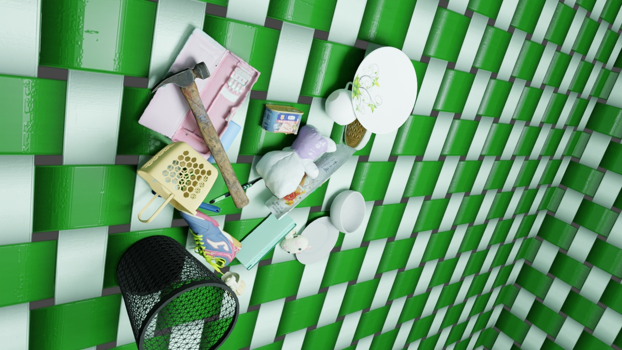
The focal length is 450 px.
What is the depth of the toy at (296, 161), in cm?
113.6
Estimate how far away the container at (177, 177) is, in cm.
90.8
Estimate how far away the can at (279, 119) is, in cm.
111.1
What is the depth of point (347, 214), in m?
1.364
